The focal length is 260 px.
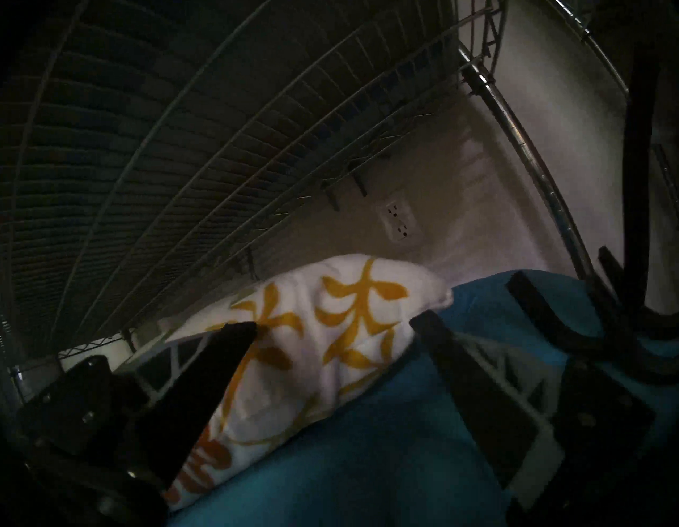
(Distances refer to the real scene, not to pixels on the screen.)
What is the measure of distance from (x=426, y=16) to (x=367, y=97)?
0.108m

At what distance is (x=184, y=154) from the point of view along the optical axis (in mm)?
229

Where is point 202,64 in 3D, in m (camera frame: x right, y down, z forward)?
(-0.094, -0.136, 0.151)

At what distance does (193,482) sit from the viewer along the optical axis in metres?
0.114

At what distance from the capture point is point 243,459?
12.5cm

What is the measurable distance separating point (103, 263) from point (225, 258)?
27.4 centimetres

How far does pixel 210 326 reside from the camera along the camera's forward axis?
0.128 meters

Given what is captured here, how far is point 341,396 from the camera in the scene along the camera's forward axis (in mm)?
138

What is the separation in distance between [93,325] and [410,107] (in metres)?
0.849

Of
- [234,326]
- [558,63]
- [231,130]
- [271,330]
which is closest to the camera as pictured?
[234,326]

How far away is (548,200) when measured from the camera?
31.2 cm

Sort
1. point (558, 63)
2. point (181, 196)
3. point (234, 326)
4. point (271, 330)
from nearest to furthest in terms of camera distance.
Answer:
1. point (234, 326)
2. point (271, 330)
3. point (181, 196)
4. point (558, 63)

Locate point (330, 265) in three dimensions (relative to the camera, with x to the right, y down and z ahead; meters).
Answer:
(-0.005, 0.001, 0.148)

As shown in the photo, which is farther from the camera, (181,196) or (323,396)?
(181,196)

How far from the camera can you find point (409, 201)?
0.477 metres

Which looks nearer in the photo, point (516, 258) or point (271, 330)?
point (271, 330)

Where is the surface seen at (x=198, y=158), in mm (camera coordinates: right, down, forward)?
(-143, -106, 245)

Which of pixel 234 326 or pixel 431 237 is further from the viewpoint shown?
pixel 431 237

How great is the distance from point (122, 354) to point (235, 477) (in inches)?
50.06

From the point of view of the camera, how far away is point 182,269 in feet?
1.751

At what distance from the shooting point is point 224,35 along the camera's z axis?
0.139 meters

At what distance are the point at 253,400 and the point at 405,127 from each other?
429 mm

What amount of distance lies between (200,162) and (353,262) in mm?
212
